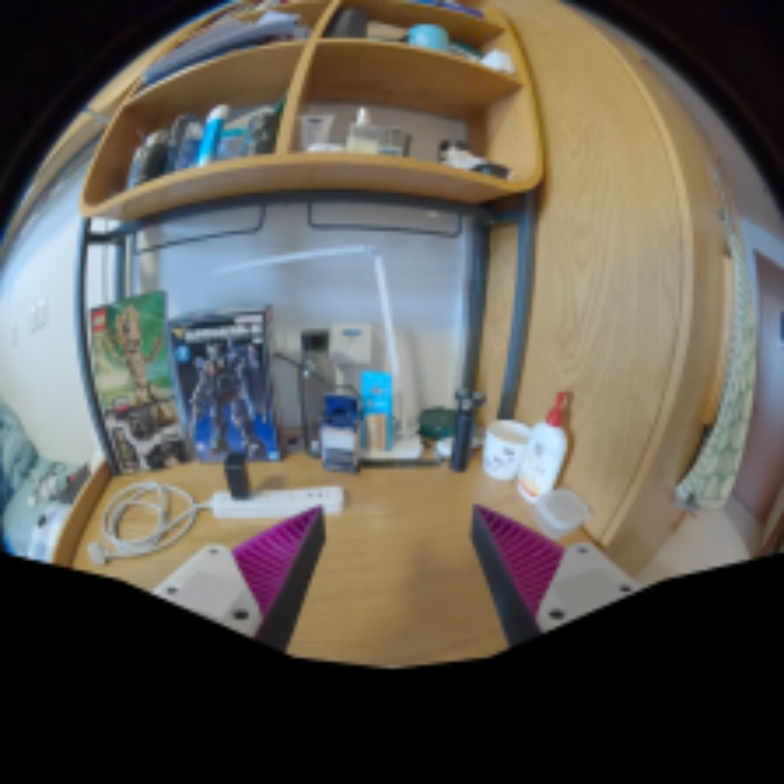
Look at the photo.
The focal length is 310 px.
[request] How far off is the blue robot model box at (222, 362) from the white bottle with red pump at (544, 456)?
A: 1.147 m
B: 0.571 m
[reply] B
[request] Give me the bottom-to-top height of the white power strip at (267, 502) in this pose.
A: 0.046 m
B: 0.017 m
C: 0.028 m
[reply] C
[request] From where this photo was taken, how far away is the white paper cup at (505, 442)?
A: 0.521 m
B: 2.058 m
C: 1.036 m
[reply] A
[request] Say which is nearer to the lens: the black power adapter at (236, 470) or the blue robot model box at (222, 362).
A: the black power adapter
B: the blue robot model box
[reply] A
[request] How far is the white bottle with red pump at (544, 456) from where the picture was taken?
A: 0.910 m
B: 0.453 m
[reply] B
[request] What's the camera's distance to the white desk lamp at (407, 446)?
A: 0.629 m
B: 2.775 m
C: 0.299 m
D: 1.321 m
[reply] A
